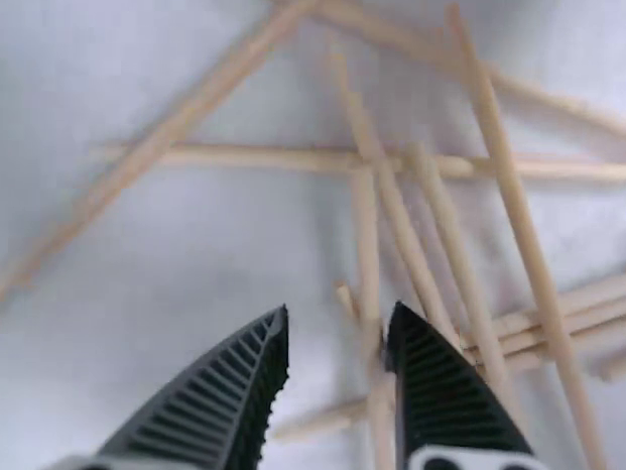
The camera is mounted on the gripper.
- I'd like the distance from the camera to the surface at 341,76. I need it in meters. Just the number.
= 0.129
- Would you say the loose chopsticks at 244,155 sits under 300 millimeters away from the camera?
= Yes
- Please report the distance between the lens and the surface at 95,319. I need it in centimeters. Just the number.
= 14.8
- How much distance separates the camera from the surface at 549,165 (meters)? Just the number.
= 0.128
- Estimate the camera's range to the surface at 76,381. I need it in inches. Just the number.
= 6.0
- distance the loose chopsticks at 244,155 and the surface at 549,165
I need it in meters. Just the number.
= 0.087
